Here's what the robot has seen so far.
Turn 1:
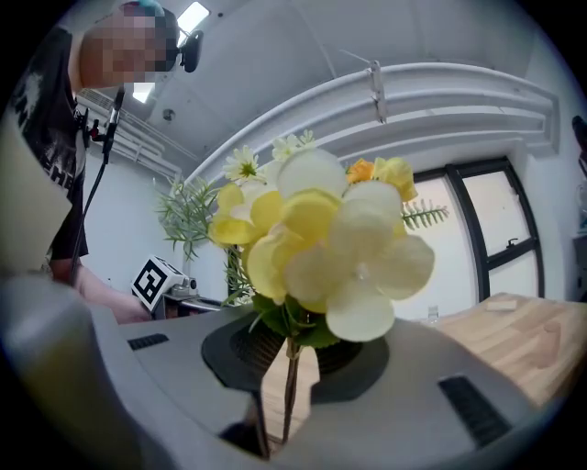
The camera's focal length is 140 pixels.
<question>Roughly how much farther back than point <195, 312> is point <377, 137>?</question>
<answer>27.5 inches</answer>
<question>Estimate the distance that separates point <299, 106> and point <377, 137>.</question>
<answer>25.4 inches</answer>
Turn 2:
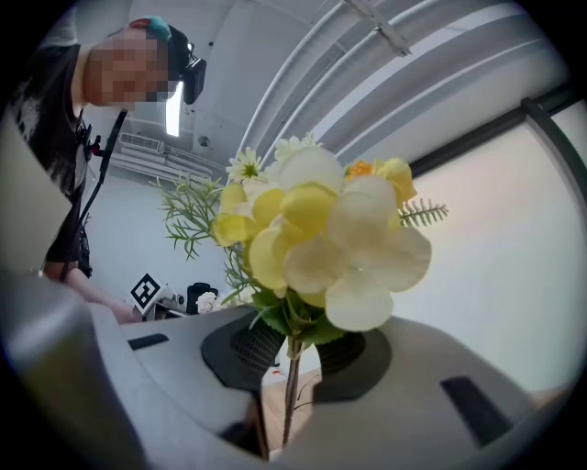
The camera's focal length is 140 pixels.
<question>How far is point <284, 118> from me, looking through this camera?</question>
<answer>27.1 inches</answer>
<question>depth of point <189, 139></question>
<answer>71.4 inches</answer>
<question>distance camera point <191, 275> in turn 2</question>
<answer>76.7 inches</answer>
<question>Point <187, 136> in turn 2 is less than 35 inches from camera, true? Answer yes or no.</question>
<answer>no</answer>
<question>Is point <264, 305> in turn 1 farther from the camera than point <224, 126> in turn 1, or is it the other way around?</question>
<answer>point <224, 126> in turn 1</answer>
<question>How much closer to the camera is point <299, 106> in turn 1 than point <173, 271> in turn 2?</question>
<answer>45.6 inches</answer>
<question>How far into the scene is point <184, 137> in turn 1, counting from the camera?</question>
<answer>65.9 inches</answer>
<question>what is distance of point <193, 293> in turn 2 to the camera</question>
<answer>70.8 inches</answer>
